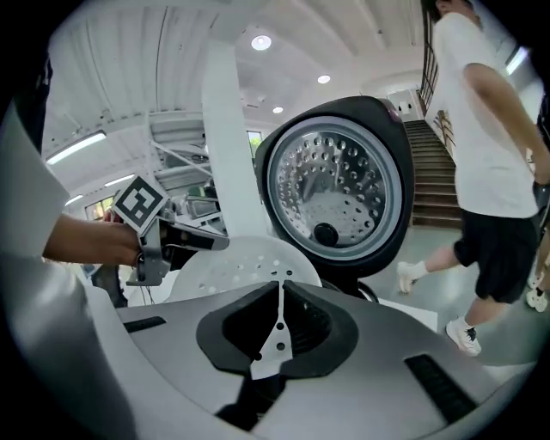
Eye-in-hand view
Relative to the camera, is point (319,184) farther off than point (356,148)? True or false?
true

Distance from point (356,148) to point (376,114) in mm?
about 45 mm

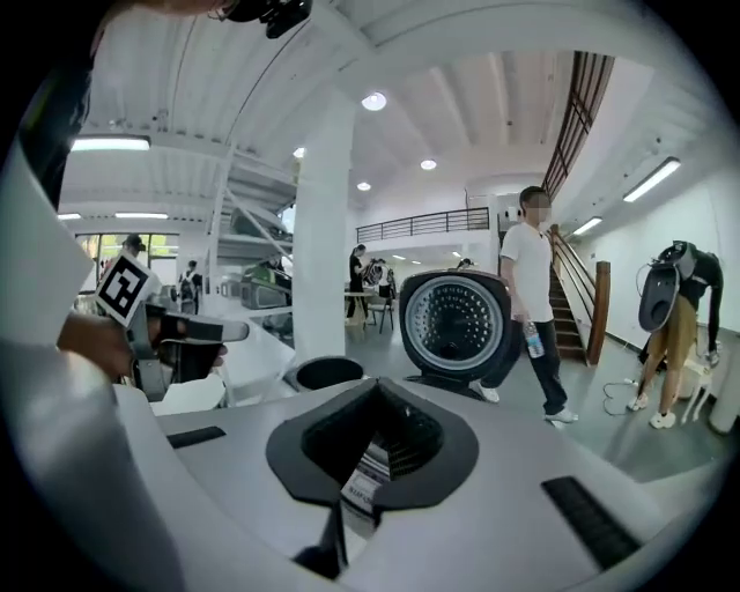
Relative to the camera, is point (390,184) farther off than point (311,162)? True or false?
true

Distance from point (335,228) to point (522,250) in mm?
about 1148 mm

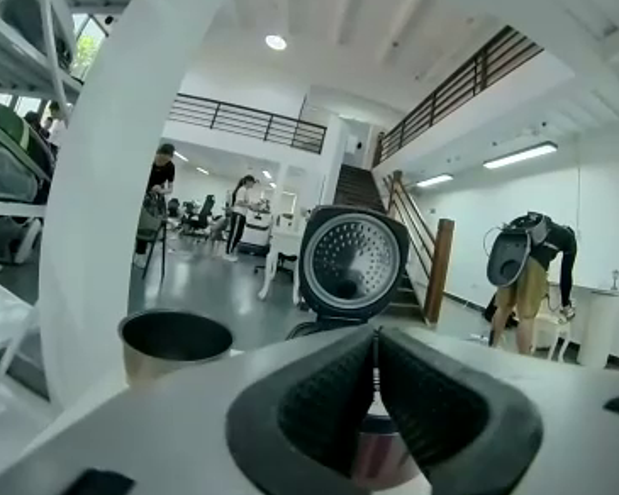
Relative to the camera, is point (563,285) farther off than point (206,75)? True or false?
false

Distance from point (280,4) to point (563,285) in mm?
about 7030 mm

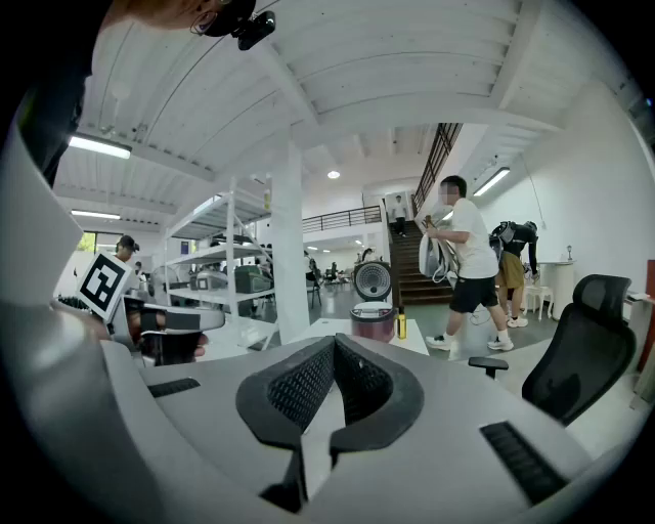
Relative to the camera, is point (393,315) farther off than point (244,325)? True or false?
false

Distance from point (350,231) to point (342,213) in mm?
about 980 mm

